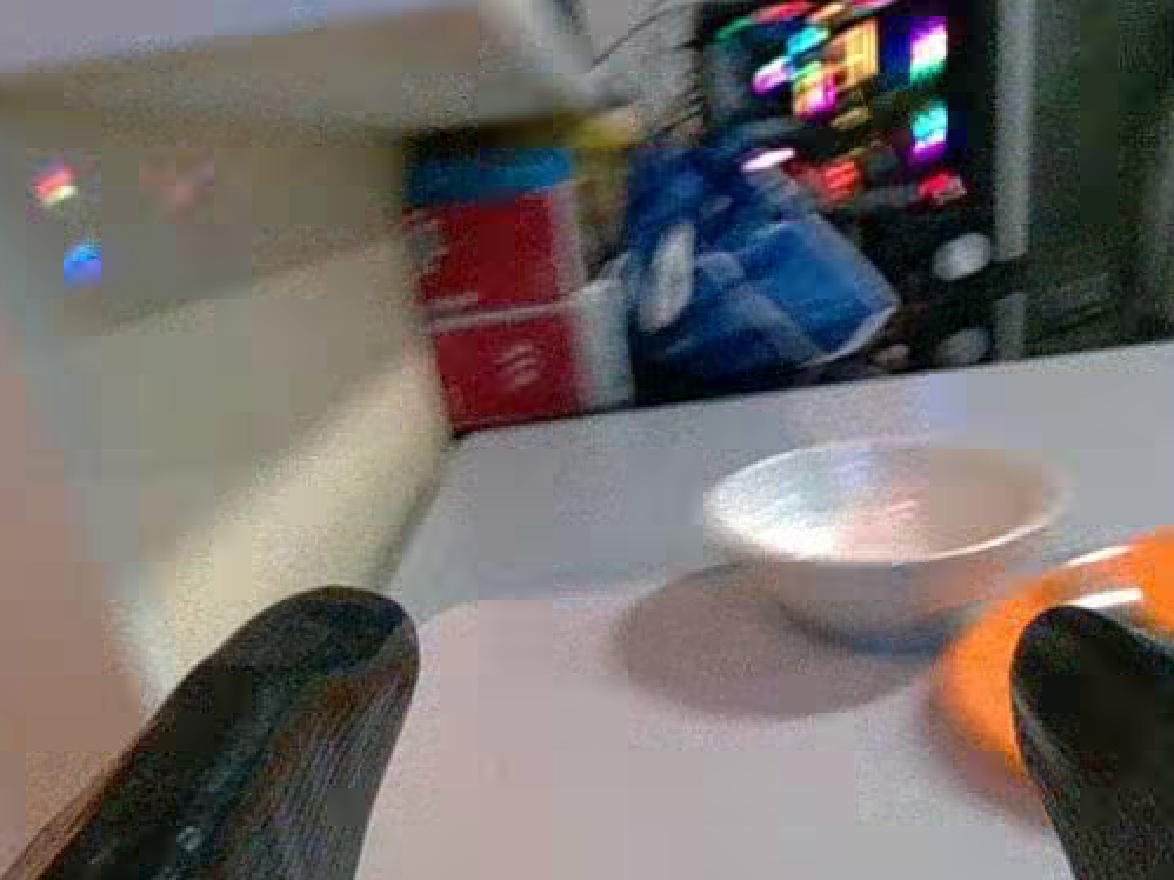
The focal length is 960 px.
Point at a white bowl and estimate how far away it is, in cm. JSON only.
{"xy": [888, 528], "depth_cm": 50.1}
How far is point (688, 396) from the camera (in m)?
1.001
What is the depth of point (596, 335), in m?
0.920
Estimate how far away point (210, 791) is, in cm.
6.3
